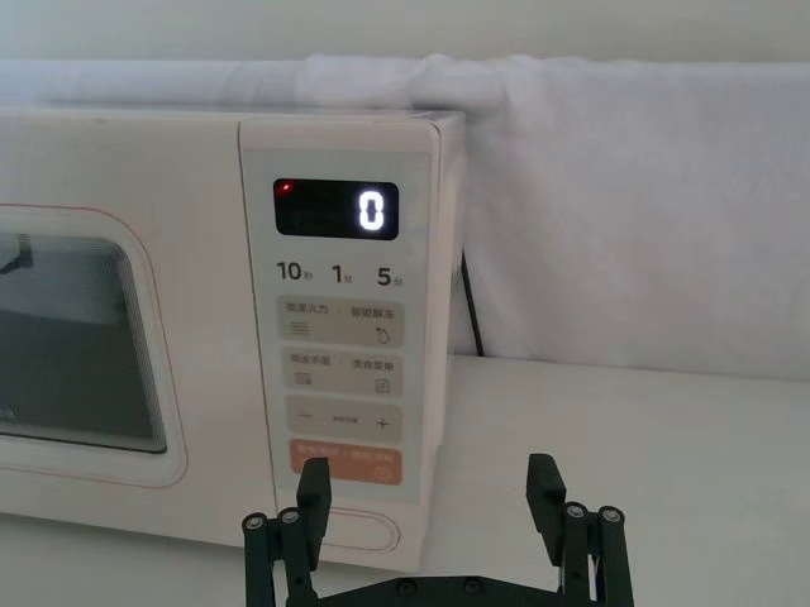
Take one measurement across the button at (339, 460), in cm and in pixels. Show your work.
True size: about 5.8 cm
Edges: (290, 454), (401, 468)
Size in pixels = sqrt((401 - 290)^2 + (468 - 454)^2) = 112 px
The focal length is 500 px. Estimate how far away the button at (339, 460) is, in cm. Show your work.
Depth = focal length * true size / size in pixels = 500 * 5.8 / 112 = 25.9 cm
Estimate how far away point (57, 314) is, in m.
0.252
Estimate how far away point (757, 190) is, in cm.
43.3
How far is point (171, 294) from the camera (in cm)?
23.3
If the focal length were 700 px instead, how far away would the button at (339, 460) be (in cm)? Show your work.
Depth = focal length * true size / size in pixels = 700 * 5.8 / 112 = 36.2 cm
